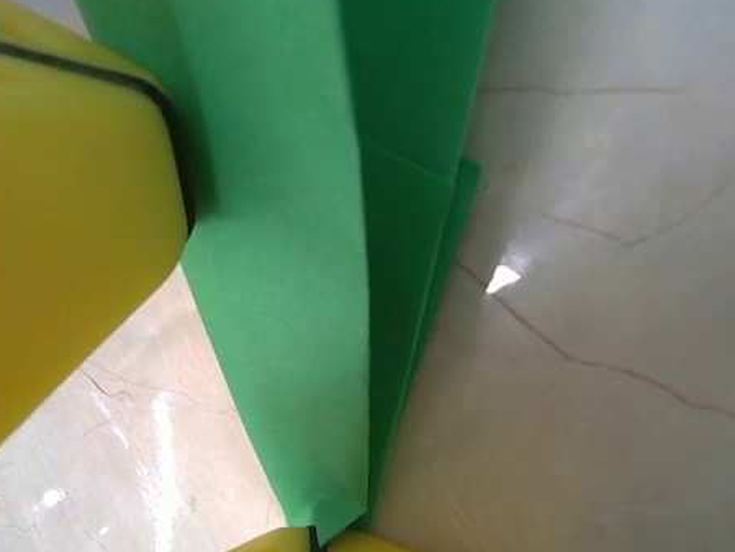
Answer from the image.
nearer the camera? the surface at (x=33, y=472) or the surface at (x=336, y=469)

The surface at (x=336, y=469) is closer.

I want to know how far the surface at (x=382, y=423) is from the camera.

Looks like 71 mm.

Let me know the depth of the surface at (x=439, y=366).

69 mm, roughly.

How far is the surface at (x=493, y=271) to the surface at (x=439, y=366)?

It's about 13 mm.

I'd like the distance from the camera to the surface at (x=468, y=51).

Roughly 52 mm from the viewpoint.

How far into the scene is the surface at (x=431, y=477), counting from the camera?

About 76 mm.

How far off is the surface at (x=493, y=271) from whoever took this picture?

62 mm from the camera.

